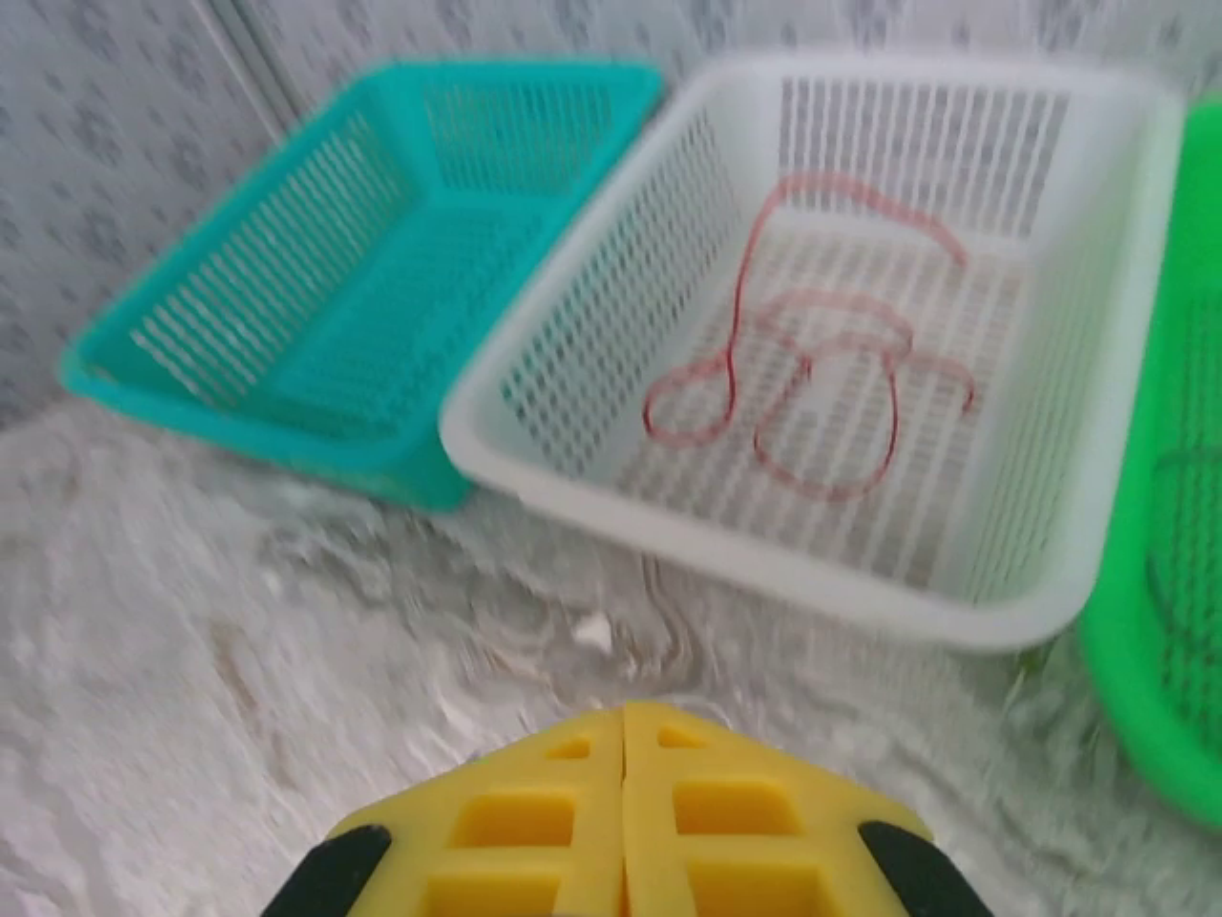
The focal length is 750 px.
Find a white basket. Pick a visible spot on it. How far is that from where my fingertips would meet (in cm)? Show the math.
Where the fingertips would meet: at (622, 741), depth ≈ 9.3 cm
White basket: at (1045, 163), depth ≈ 42.5 cm
Ahead = object depth − fingertip depth = 42.5 − 9.3 = 33.2 cm
Right of the fingertips ≈ 24.8 cm
Down from the fingertips ≈ -20.6 cm
Straight-line distance = √(ahead² + right² + down²) = √(33.2² + 24.8² + (-20.6)²) = 46.3 cm
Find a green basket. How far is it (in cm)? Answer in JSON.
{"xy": [1152, 621], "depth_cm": 31.7}
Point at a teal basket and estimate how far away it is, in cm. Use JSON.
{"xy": [302, 333], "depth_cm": 54.9}
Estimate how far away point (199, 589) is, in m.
0.442
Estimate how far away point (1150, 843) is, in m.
0.277
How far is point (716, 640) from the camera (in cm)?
35.9
